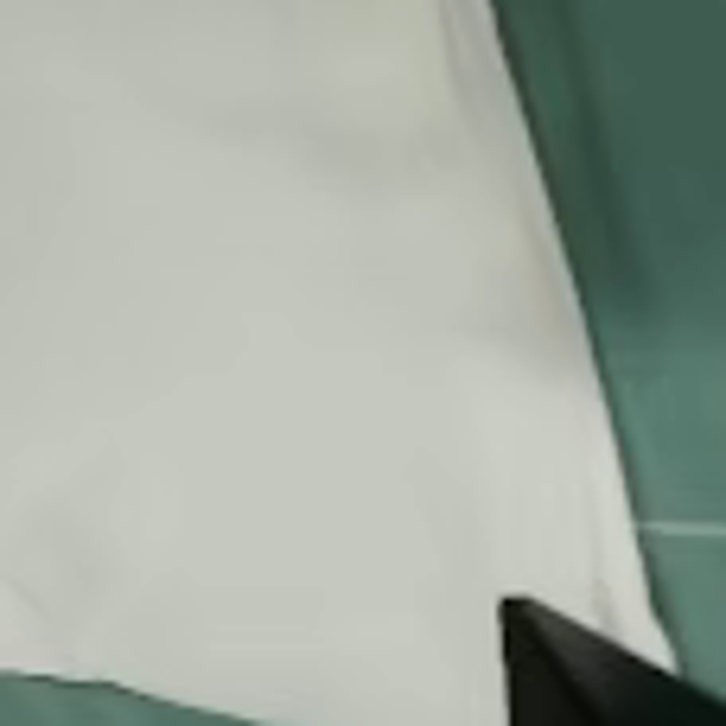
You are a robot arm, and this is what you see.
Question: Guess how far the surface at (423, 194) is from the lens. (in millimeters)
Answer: Roughly 199 mm.

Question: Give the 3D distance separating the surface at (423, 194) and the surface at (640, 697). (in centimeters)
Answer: Roughly 7.3 cm.

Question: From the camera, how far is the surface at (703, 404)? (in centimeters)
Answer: Roughly 19.2 cm.

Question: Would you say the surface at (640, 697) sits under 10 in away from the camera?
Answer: Yes.

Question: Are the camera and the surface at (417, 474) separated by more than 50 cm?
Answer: No.

